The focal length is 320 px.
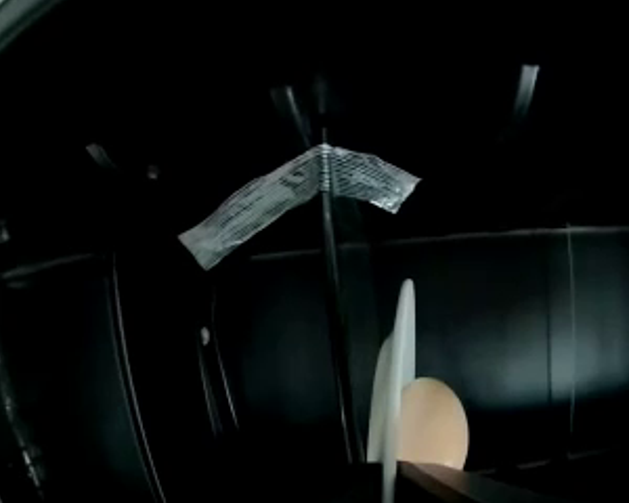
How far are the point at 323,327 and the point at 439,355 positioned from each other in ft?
0.431

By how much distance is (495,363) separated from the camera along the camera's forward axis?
0.291m

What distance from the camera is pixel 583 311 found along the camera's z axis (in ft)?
0.877

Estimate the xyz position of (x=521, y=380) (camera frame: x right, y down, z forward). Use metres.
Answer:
(0.226, 0.138, 0.280)

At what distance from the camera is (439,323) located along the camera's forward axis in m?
0.311

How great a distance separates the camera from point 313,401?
0.337 meters

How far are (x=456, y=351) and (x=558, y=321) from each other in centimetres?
12.4

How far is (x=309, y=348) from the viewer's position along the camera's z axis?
0.344 m

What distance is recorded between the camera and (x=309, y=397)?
339 millimetres

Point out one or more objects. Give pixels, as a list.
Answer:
- silvery strip (298, 195)

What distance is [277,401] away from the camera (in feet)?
1.142

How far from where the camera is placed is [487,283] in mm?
301

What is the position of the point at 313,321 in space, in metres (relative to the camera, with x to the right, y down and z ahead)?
(-0.002, 0.077, 0.346)

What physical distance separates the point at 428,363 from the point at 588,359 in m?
0.193
